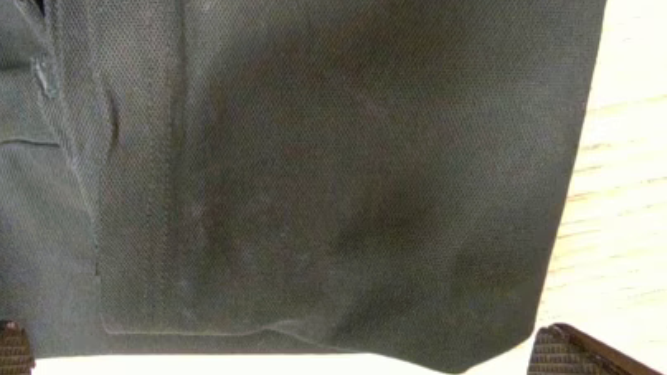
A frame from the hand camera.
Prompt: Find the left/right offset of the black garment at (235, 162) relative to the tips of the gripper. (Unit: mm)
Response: Left by 14 mm

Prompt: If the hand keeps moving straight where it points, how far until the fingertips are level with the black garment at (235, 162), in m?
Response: Approximately 0.077 m

